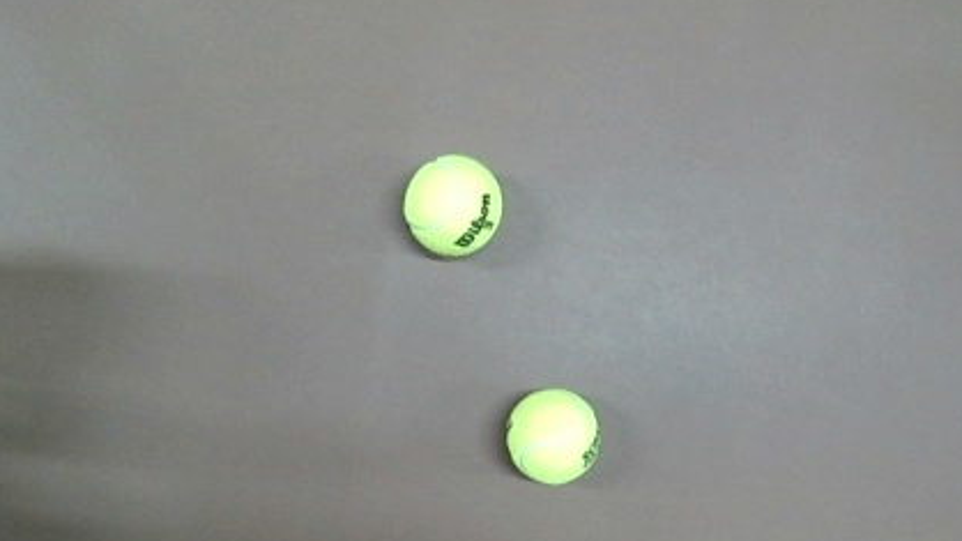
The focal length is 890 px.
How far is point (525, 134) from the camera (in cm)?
66.0
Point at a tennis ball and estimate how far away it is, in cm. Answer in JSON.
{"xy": [454, 196], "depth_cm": 59.6}
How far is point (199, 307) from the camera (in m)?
0.638
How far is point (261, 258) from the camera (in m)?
0.642
